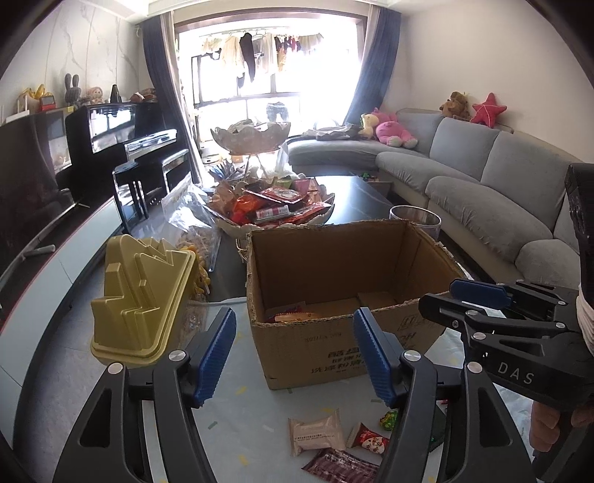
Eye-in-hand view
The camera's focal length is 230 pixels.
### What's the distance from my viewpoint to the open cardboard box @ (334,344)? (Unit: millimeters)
That's 195 millimeters.

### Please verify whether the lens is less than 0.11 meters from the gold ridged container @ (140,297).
No.

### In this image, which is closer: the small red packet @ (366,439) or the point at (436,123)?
Going with the small red packet @ (366,439).

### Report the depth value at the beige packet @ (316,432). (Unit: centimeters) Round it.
Somewhere near 18 centimeters.

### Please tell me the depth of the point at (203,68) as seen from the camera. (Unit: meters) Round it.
I'd say 2.72 meters.

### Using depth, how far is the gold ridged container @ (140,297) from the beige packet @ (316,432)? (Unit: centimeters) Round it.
I'd say 24 centimeters.

